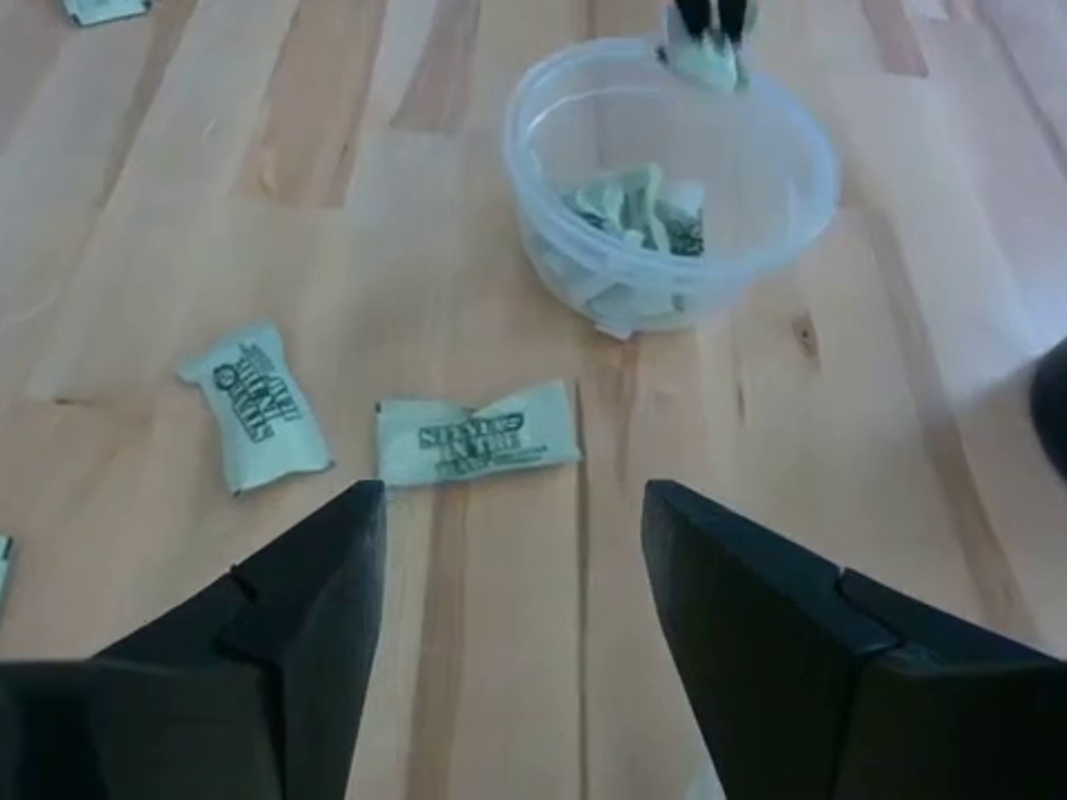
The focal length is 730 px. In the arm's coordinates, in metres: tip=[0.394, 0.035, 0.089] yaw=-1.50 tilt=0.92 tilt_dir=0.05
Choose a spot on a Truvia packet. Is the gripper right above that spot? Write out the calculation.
Truvia packet: pixel (272, 441)
Spot straight below the gripper: (492, 664)
Error right in the image ≈ -0.064 m
Error up in the image ≈ 0.060 m
Image right, in the arm's axes = (cos(yaw), sin(yaw)) = (cos(-1.50), sin(-1.50)) = (0.071, -0.997)
Image up, in the arm's axes = (-sin(yaw), cos(yaw)) = (0.997, 0.071)
Move = error right · image right + error up · image up = -0.064 · (0.071, -0.997) + 0.060 · (0.997, 0.071) = (0.055, 0.068) m
Goal = tip + move = (0.394, 0.035) + (0.055, 0.068) = (0.449, 0.103) m
Length of the move = √(0.055² + 0.068²) = 0.087 m
Lined up (within 0.02 m)? 0.087 ≥ 0.02, so no
